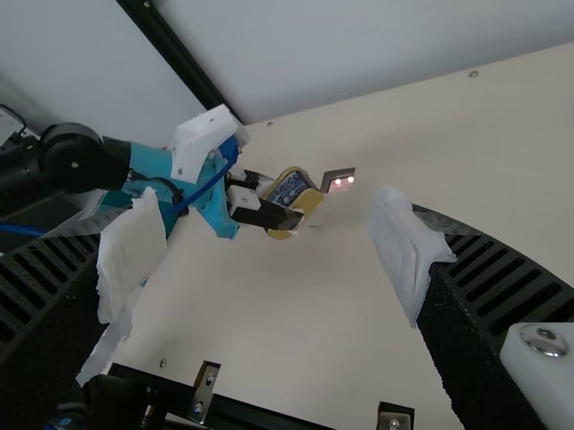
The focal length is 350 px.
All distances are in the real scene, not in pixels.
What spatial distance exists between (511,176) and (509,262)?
481mm

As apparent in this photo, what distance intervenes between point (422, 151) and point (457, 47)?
22.7 centimetres

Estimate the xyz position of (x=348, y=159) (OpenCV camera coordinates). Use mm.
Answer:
(112, -103, 651)

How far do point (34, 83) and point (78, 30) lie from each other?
353 mm

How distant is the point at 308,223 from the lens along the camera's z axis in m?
0.608

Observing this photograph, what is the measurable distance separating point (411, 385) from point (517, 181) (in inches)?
11.86

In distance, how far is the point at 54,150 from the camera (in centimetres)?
30.0

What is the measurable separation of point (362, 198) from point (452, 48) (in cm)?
33.4

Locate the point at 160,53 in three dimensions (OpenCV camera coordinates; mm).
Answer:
(-283, -358, 773)

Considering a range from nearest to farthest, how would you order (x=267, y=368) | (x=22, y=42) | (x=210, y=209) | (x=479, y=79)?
(x=210, y=209), (x=267, y=368), (x=479, y=79), (x=22, y=42)

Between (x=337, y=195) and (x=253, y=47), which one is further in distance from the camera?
(x=253, y=47)

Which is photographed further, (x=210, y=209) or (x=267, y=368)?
(x=267, y=368)

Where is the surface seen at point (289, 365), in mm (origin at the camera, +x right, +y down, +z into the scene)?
(2, 206, 480)

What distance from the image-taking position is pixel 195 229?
0.758 meters

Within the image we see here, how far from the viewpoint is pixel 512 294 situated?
71 mm

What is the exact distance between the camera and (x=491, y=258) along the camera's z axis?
7.8 centimetres

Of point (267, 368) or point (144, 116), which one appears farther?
point (144, 116)

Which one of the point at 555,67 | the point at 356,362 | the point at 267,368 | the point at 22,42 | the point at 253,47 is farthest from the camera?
the point at 22,42

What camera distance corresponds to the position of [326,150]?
696 millimetres

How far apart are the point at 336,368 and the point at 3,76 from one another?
1281mm

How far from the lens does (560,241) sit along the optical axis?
0.404m

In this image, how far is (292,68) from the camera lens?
761 mm

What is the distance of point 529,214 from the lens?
438mm
